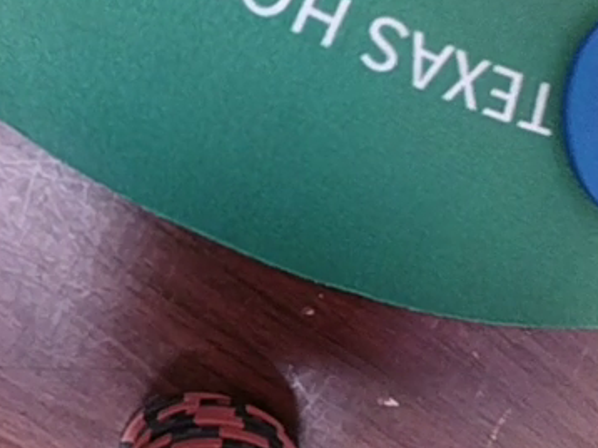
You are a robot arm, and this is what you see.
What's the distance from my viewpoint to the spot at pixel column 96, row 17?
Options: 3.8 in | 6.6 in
3.8 in

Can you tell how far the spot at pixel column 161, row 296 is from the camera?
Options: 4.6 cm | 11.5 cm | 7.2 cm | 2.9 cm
11.5 cm

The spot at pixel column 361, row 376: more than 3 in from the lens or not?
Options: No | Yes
Yes

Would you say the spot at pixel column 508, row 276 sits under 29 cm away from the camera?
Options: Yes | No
Yes

